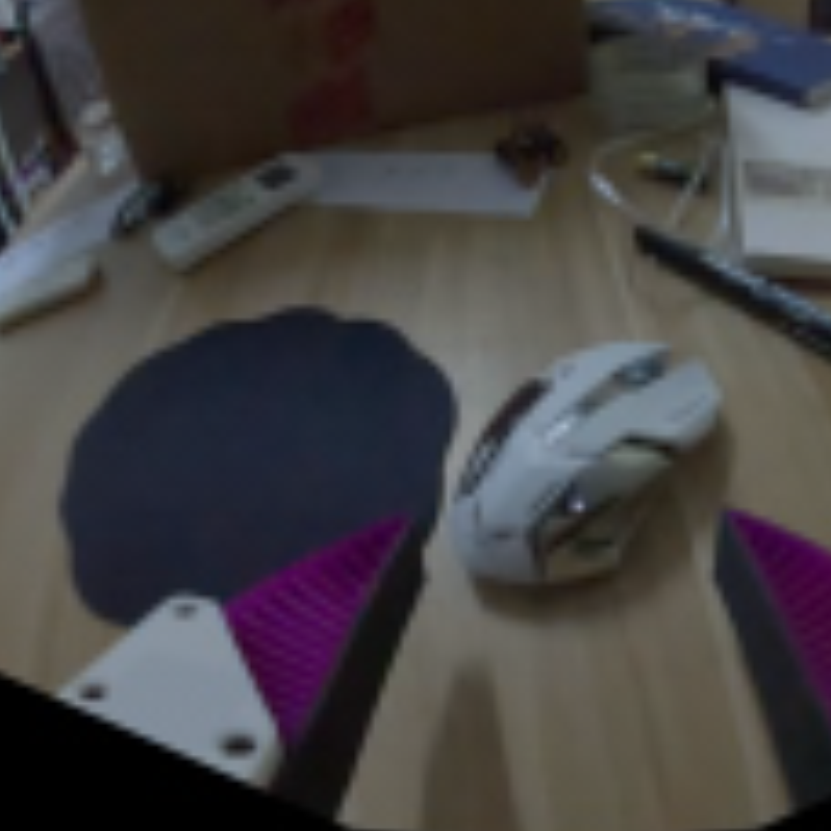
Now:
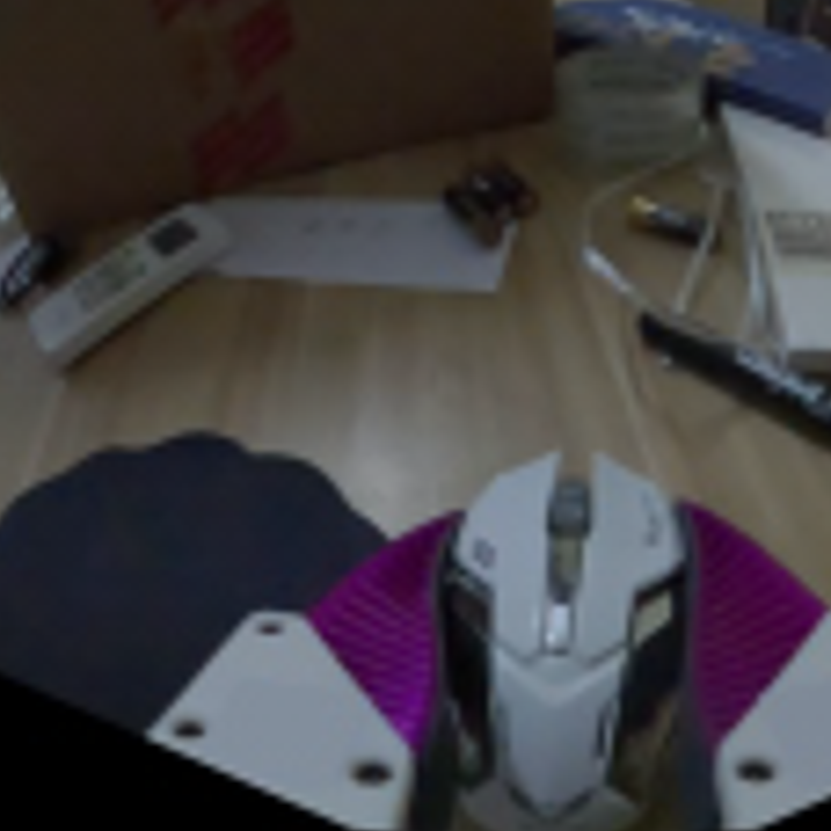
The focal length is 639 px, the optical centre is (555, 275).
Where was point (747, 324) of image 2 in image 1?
[716, 237]
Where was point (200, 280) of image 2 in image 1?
[299, 209]
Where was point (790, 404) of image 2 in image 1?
[740, 291]
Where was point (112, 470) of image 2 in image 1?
[227, 335]
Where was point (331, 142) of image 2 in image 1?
[405, 109]
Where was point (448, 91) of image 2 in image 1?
[500, 70]
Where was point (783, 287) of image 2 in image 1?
[747, 212]
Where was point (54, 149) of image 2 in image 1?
[170, 108]
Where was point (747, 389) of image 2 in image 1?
[708, 281]
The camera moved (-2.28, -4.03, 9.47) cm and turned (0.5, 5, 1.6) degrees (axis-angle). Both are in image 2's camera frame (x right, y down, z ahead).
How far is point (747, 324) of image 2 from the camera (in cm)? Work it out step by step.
Match in image 1: (716, 237)
Lens distortion: small
With the camera's turn undone = (716, 237) rotated by (-0.5, -5, -1.6) degrees = (657, 240)
Disparity in x = 657 - 747 = -90 px
Pixels from centre = 657 - 555 = 102 px
Depth = (focal length * move right - pixels from centre * move ahead) / disparity = (639 * (-2.28) - 102 * 9.47) / (-90) = (-1456.92 - 965.94) / (-90) = -2422.86 / (-90) = 26.9 cm
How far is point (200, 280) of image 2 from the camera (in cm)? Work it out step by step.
Match in image 1: (299, 209)
Lens distortion: too large to triangulate
Depth by eye ≈ 31.9 cm
